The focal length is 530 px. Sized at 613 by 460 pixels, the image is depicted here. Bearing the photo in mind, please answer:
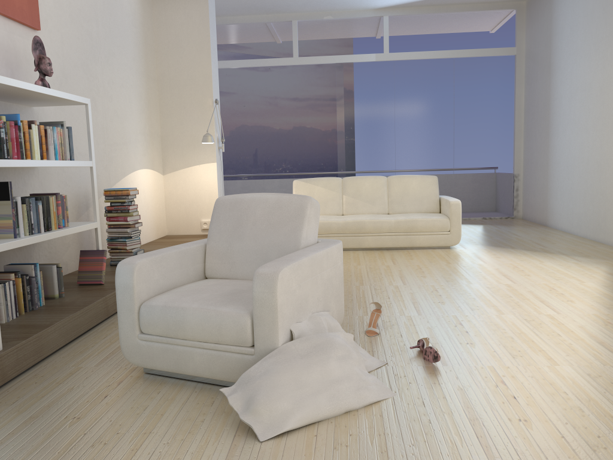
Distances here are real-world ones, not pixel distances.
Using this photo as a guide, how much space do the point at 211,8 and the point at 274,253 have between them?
4.92 m

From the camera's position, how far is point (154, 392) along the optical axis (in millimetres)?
2431

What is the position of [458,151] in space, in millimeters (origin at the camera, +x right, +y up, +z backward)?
(2613, 1350, -9107)

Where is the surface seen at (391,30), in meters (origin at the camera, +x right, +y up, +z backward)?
(1.60, 3.76, -10.03)

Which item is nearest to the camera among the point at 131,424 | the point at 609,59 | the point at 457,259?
the point at 131,424

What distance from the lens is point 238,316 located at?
2.36 m

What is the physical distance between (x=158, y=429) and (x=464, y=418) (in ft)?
3.95

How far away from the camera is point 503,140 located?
903 cm

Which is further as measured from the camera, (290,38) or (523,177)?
(290,38)

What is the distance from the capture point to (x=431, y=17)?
920 cm

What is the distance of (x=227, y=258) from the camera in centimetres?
300

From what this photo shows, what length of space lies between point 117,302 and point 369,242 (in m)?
3.96

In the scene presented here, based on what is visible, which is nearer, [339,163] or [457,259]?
[457,259]

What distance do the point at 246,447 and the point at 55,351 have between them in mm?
1633

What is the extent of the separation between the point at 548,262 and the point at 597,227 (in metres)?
1.64

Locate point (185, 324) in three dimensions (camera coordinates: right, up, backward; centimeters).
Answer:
(-56, -44, -246)

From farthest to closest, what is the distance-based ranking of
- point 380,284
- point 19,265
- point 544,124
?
point 544,124 → point 380,284 → point 19,265

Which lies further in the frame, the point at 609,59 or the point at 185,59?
the point at 185,59

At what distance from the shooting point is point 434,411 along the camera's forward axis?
216cm

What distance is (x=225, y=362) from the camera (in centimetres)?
241

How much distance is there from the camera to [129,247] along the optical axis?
15.7 feet

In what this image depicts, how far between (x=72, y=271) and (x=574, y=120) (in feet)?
20.6

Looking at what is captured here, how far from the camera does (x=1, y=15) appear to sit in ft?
12.1
